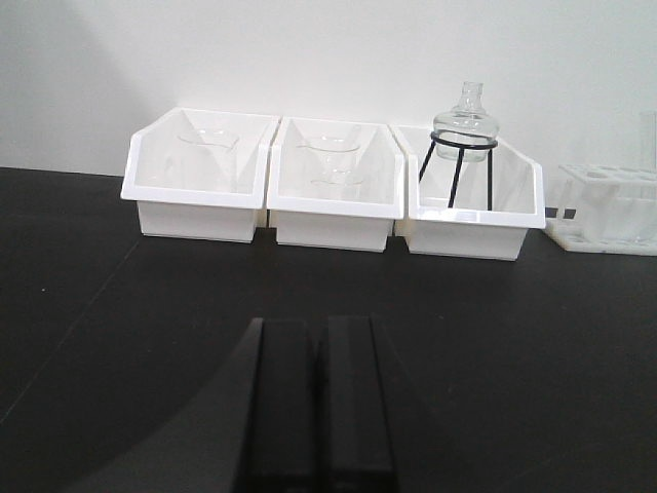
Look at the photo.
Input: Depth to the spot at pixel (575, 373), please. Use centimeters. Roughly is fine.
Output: 42
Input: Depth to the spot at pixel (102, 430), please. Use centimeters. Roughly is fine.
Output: 32
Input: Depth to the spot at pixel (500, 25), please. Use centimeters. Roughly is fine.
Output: 69
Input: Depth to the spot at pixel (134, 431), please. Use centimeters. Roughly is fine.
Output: 33
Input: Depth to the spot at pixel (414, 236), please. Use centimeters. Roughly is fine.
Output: 59
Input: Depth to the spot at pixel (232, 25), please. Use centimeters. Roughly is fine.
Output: 70
